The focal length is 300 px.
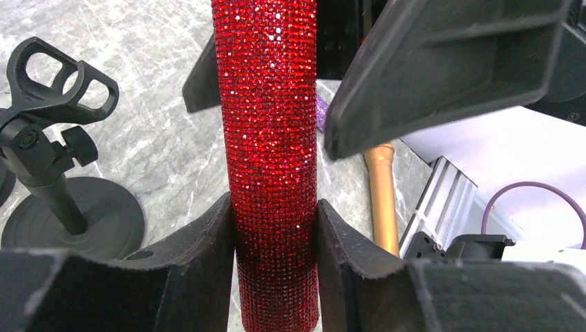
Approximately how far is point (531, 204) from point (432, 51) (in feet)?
2.061

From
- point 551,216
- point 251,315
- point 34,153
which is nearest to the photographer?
point 251,315

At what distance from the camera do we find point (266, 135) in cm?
10.6

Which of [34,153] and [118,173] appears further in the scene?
[118,173]

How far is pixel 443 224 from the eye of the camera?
500 mm

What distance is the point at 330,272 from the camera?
0.289 feet

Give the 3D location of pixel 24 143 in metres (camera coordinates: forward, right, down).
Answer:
(0.156, -0.141, -0.013)

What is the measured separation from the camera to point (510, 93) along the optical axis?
0.299 ft

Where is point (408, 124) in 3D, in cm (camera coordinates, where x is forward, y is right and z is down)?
(7.9, 3.1, -1.1)

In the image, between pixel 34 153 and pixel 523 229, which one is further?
pixel 523 229

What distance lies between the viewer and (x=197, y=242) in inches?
3.42

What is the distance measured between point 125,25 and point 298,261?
46.7 cm

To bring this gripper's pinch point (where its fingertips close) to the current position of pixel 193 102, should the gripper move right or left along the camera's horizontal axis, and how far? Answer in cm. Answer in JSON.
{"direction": "left", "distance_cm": 3.9}

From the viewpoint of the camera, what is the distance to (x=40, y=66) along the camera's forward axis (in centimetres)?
35.7

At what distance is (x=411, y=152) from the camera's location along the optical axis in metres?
0.558

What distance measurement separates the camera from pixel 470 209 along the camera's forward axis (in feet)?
1.791

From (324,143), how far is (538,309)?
0.161ft

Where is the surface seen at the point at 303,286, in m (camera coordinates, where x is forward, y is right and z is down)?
(0.128, 0.005, 0.051)

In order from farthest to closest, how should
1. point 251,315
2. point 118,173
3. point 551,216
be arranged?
1. point 551,216
2. point 118,173
3. point 251,315

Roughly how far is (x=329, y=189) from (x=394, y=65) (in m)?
0.379

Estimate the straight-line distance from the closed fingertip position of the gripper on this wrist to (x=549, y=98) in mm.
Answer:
154

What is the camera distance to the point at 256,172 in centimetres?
11.1

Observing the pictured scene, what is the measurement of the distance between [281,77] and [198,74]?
52mm

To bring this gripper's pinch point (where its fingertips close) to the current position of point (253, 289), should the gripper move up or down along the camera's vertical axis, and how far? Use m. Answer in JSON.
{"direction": "down", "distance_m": 0.034}

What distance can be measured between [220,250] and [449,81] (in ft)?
0.284

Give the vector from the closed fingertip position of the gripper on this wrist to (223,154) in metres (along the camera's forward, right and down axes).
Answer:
(0.252, -0.086, -0.035)

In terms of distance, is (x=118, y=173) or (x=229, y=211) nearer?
(x=229, y=211)
